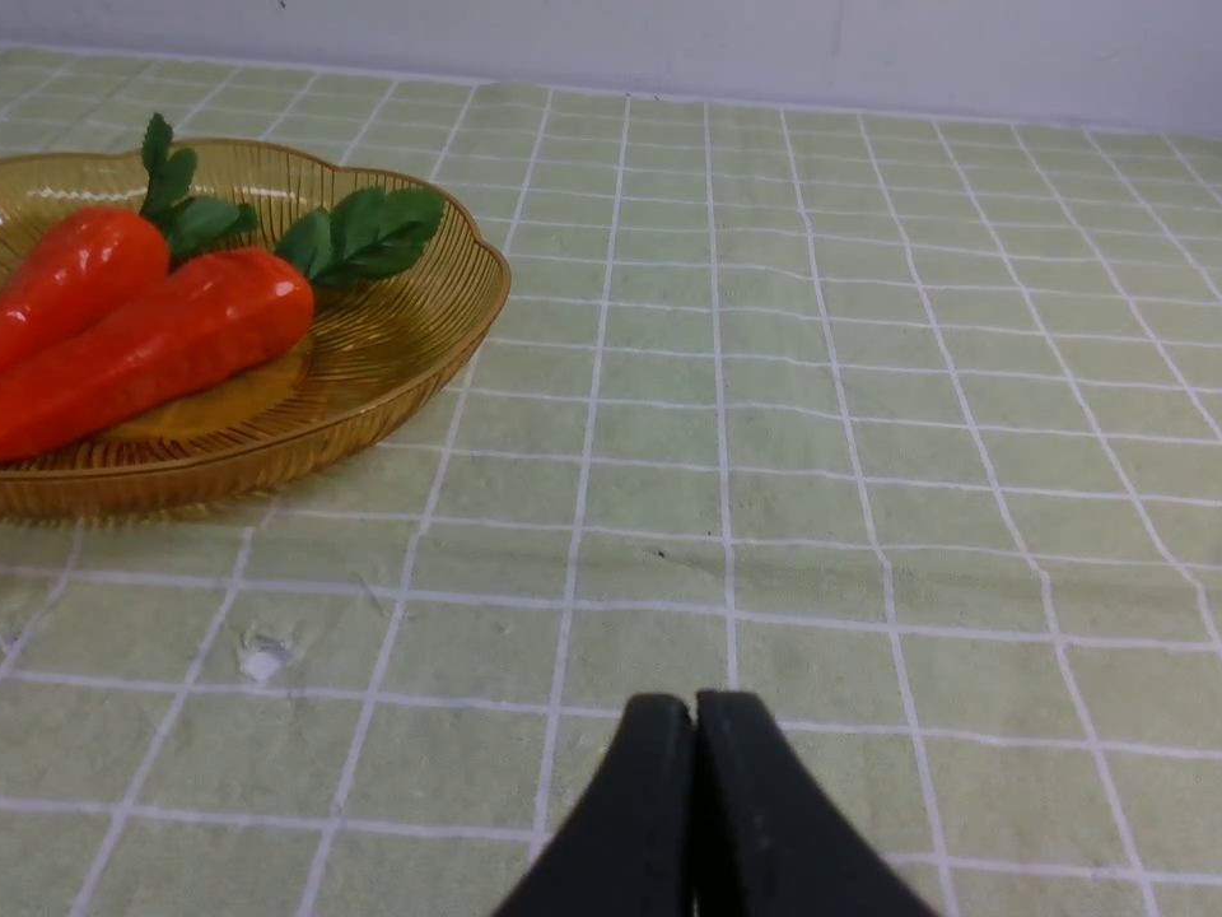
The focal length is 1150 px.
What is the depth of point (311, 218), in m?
0.447
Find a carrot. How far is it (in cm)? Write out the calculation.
Pixel: (210, 322)
Edge pixels: (154, 287), (201, 390)
Size in pixels = sqrt((201 - 154)^2 + (390 - 287)^2) = 113 px
Physical size ≈ 3.8 cm
Depth = focal length * physical size / size in pixels = 1150 * 3.8 / 113 = 38.7 cm
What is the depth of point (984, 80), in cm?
72.0
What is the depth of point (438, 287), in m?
0.445
